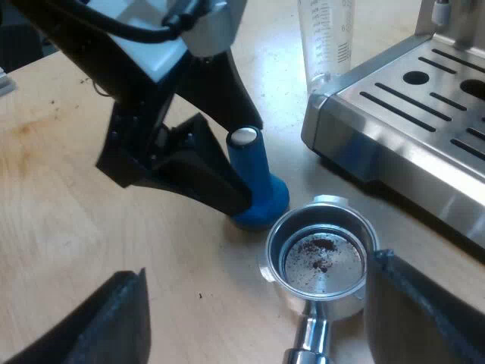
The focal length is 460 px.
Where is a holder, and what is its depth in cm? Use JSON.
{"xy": [331, 202], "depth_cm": 25.9}
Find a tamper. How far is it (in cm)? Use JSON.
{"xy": [250, 171], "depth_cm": 31.4}
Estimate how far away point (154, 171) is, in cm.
25.6
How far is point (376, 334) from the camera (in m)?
0.113
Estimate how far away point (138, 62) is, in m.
0.238
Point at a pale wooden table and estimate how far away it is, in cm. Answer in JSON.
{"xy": [68, 205], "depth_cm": 39.2}
